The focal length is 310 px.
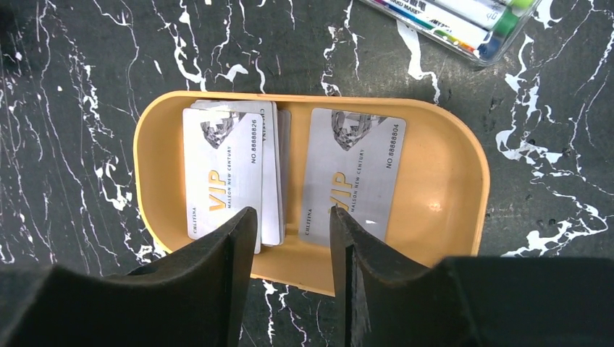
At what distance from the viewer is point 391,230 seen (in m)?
0.18

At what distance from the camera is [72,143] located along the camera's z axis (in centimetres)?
26.1

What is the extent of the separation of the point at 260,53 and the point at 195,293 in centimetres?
16.0

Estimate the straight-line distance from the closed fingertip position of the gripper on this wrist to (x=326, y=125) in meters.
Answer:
0.06

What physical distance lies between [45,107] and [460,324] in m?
0.34

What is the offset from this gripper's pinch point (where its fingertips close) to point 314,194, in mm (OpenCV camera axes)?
(12, -7, 45)

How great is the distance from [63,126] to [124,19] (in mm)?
111

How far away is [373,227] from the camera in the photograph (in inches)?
7.37

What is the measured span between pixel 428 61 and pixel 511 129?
55 mm

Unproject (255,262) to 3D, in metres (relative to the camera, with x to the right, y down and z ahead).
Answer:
(-0.031, 0.051, 0.186)

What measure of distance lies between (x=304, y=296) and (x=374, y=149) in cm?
11.7

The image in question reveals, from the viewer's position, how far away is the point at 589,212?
0.16m

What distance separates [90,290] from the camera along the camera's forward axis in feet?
0.13

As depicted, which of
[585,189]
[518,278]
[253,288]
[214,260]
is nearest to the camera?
[518,278]

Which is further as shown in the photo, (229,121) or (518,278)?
(229,121)

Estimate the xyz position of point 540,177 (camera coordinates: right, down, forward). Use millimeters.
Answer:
(120, 0, 160)

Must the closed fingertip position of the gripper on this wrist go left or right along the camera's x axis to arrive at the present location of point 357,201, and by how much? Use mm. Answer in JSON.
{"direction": "right", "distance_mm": 37}

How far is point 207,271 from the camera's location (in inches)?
3.05

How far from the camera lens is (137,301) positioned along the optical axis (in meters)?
0.05

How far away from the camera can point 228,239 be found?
0.10 meters

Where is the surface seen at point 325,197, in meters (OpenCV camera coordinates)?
(0.011, 0.013, 0.192)

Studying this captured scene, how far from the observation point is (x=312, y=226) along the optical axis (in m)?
0.20

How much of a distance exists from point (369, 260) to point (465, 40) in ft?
0.40

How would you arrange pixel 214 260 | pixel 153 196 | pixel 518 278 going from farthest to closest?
pixel 153 196
pixel 214 260
pixel 518 278

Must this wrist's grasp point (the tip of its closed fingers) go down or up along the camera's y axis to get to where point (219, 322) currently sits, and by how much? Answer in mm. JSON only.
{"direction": "down", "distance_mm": 23}

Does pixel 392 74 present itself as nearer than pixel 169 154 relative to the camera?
Yes

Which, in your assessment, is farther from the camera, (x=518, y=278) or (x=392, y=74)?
(x=392, y=74)
